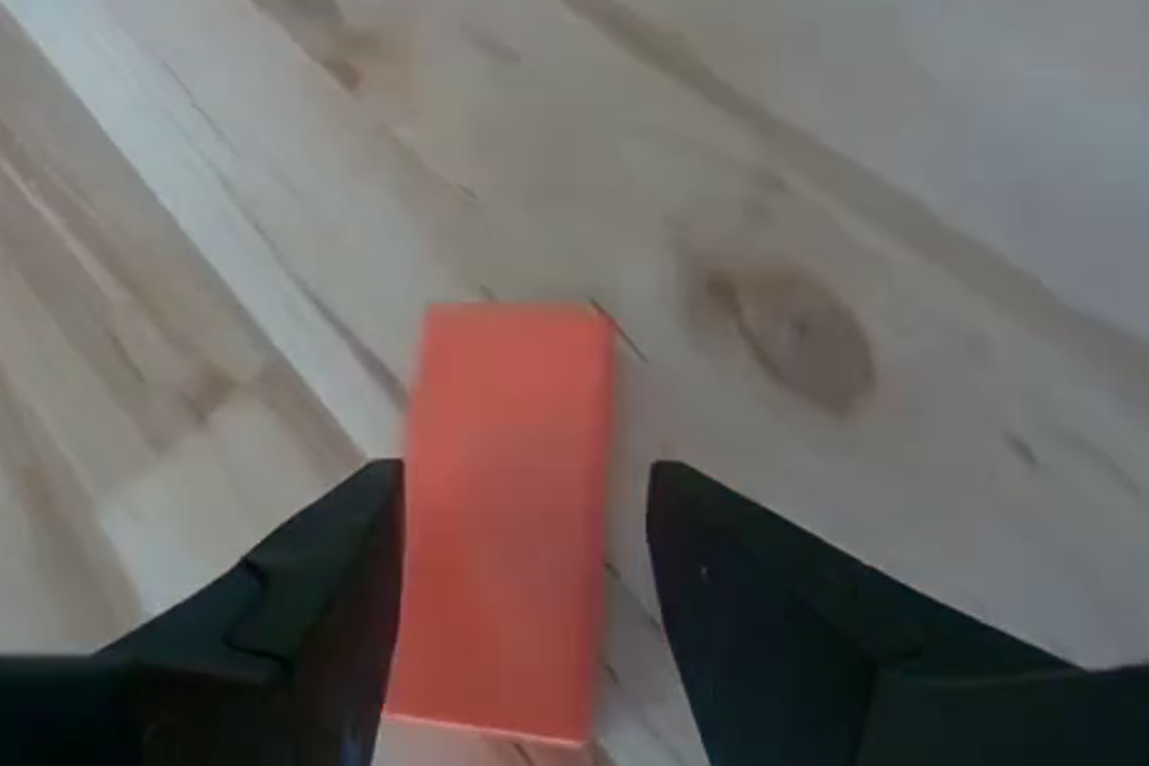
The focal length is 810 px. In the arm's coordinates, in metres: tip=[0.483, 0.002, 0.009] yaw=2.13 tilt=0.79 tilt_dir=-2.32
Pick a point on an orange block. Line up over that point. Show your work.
Orange block: at (506, 431)
Spot straight below the gripper: (545, 507)
Error right in the picture ≈ -0.006 m
Error up in the picture ≈ 0.011 m
Picture right, in the arm's axes = (cos(yaw), sin(yaw)) = (cos(2.13), sin(2.13)) = (-0.531, 0.848)
Picture up, in the arm's axes = (-sin(yaw), cos(yaw)) = (-0.848, -0.531)
Move = error right × picture right + error up × picture up = -0.006 × (-0.531, 0.848) + 0.011 × (-0.848, -0.531) = (-0.006, -0.011) m
Target = tip + move = (0.483, 0.002) + (-0.006, -0.011) = (0.477, -0.009) m
Distance to move = √((-0.006)² + (-0.011)²) = 0.013 m
Lined up before moving (within 0.02 m)? 0.013 < 0.02, so yes
